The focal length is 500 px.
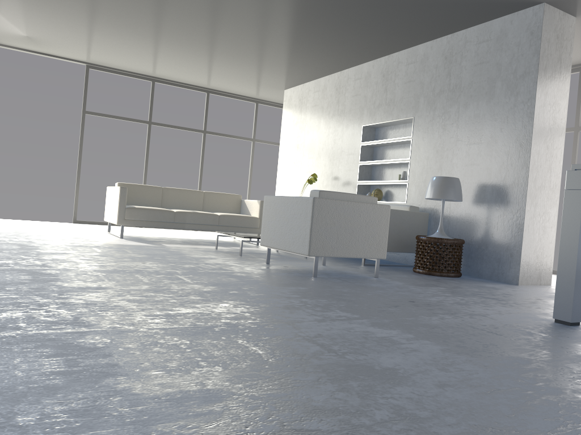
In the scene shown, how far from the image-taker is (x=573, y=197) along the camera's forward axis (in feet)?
8.71

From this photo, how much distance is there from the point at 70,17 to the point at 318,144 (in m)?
3.57

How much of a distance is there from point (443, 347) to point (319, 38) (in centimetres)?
465

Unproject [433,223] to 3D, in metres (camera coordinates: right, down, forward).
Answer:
(1.52, 0.06, 5.35)

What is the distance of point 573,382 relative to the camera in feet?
5.31

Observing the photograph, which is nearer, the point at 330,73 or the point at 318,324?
the point at 318,324

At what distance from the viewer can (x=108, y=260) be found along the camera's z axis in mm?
3646

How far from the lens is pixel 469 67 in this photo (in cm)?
508

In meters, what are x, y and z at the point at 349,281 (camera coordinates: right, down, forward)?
(0.43, 0.47, 3.69)

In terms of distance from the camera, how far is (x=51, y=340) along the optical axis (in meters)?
1.57

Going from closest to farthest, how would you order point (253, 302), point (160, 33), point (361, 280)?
1. point (253, 302)
2. point (361, 280)
3. point (160, 33)

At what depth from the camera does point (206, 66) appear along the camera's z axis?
739cm

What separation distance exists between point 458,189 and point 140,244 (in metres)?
3.18

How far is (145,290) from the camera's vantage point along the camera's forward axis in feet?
8.50

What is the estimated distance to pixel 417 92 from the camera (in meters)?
5.70

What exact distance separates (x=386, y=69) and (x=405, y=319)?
4.46 m

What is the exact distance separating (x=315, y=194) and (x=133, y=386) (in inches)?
107

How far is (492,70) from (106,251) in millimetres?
3935

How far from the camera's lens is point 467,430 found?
1.16m

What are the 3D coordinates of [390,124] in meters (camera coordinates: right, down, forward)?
(1.25, -1.16, 6.29)

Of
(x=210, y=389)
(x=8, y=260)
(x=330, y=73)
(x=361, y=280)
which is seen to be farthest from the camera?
(x=330, y=73)

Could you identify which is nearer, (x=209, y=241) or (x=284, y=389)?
(x=284, y=389)

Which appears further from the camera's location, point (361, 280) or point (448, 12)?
point (448, 12)
